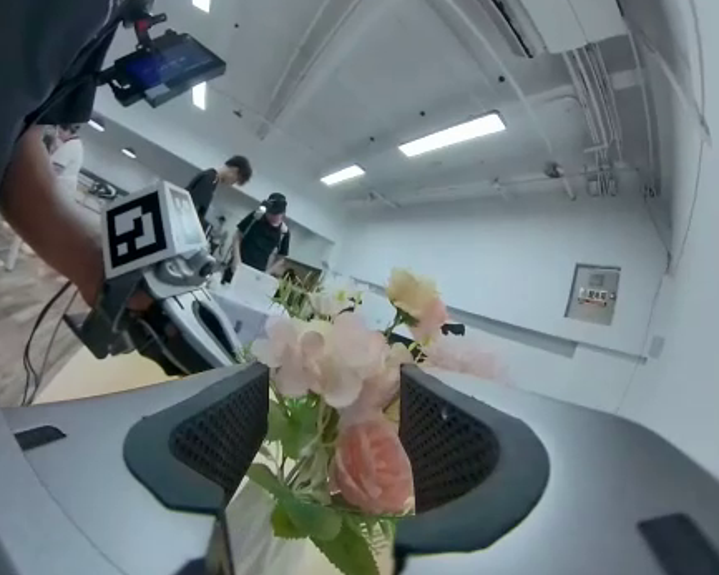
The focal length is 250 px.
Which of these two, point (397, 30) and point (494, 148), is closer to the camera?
point (397, 30)

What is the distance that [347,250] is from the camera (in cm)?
538.9

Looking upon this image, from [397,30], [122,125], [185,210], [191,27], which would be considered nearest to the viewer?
[185,210]

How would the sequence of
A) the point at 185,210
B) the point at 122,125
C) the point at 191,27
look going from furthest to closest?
the point at 122,125, the point at 191,27, the point at 185,210

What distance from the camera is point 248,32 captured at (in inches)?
75.23

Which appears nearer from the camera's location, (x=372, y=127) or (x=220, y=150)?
(x=372, y=127)

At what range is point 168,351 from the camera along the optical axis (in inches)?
6.57

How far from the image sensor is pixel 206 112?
3.67m

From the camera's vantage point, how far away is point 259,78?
2720mm

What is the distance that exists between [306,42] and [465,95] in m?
1.81

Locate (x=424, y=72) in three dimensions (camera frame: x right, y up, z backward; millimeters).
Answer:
(717, 2103, -1955)

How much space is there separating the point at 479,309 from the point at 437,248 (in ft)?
3.67

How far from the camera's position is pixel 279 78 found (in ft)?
8.61

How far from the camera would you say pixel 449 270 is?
329.0 centimetres

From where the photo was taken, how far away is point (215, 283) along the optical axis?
141.0 cm

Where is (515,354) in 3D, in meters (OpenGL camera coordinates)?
(1.594, -0.718, -2.422)

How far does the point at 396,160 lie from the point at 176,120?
14.248ft

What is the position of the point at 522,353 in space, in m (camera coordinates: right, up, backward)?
(1.638, -0.694, -2.371)

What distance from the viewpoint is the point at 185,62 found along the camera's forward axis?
176 mm

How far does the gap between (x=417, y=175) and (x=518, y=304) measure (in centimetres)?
238.6

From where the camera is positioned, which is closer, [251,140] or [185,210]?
[185,210]

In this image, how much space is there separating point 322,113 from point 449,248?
269.7 centimetres

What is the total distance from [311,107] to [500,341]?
3945mm
